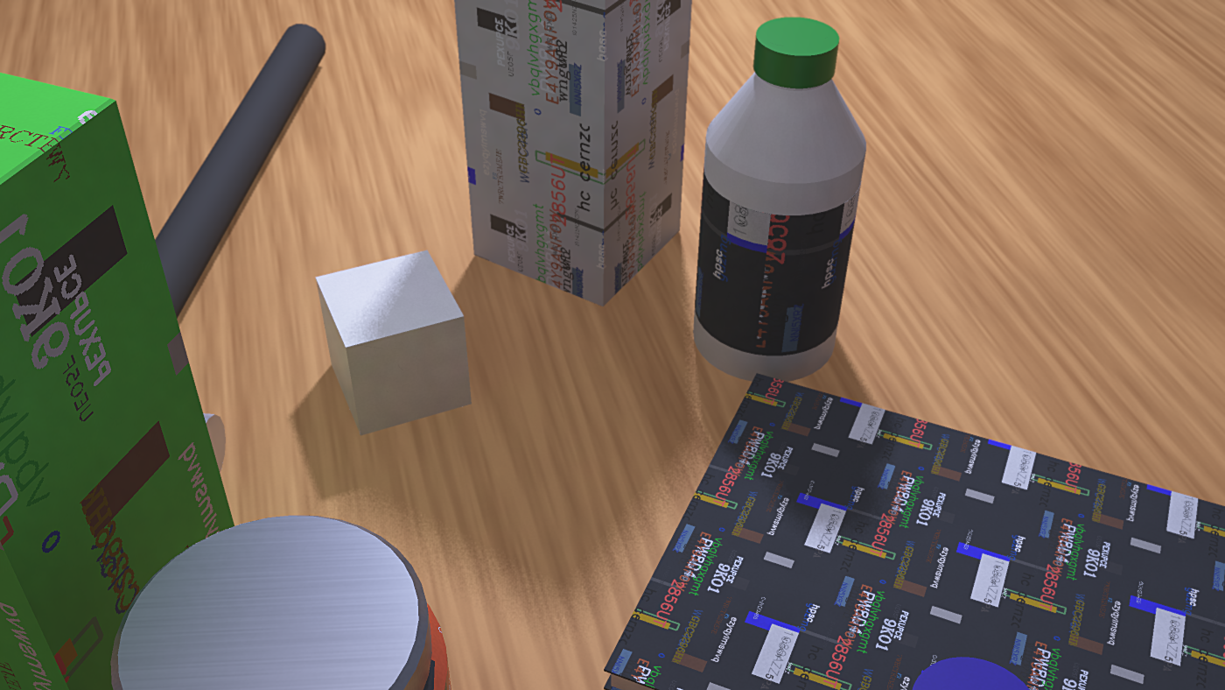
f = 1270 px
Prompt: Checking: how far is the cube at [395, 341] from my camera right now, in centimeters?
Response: About 47.9 centimetres

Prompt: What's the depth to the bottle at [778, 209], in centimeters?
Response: About 47.1 centimetres

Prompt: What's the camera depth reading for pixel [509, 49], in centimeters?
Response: About 50.7 centimetres

